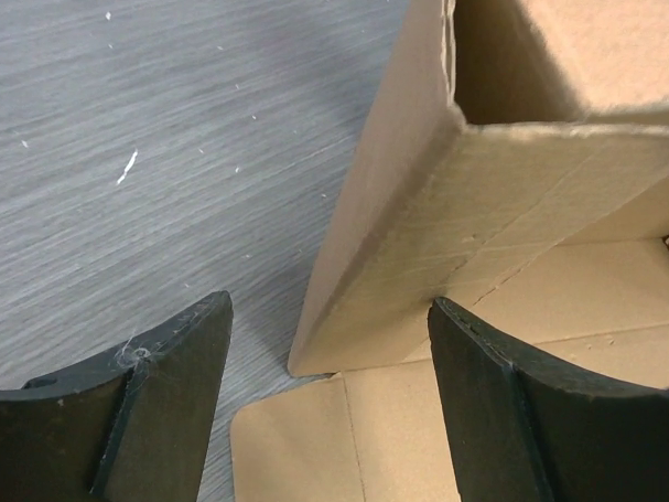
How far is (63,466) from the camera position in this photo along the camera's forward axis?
0.061 m

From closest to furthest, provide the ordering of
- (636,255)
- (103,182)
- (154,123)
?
(103,182) < (154,123) < (636,255)

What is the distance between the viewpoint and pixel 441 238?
0.100 meters

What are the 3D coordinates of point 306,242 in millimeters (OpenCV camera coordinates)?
(-16, -5, 249)

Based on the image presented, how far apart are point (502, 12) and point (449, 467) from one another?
0.206m

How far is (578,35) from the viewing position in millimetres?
67

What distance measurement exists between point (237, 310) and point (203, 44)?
0.190 meters

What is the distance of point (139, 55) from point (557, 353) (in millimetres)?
320

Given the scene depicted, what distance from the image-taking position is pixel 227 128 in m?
0.270

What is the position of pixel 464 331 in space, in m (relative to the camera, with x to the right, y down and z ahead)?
(0.033, 0.020, 0.109)

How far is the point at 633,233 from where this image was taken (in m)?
0.290

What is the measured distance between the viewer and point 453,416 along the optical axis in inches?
4.67

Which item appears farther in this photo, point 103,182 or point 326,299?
point 103,182

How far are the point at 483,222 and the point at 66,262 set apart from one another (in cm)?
20.7

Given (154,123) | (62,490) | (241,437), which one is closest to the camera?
(62,490)

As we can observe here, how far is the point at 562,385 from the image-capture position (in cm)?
7.2

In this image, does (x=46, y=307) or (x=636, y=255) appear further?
(x=636, y=255)

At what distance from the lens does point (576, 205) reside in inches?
3.61

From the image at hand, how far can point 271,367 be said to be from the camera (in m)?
0.216

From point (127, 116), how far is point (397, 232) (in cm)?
22.8

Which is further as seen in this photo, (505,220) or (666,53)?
(505,220)

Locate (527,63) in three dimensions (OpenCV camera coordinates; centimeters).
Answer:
(3.1, -3.0, 6.9)

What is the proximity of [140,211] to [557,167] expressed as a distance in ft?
0.708
